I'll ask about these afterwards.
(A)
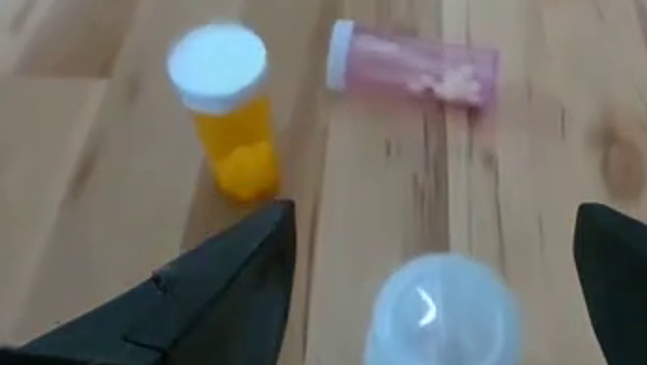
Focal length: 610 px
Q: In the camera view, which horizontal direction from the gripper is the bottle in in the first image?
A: left
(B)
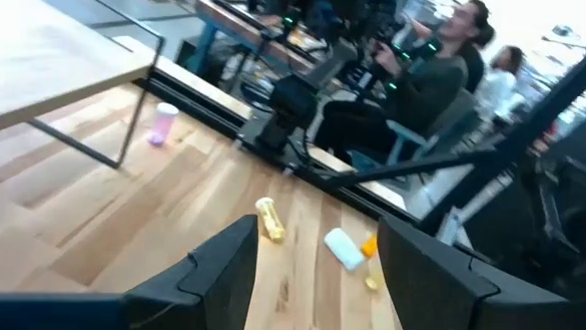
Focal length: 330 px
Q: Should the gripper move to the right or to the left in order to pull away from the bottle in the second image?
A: right
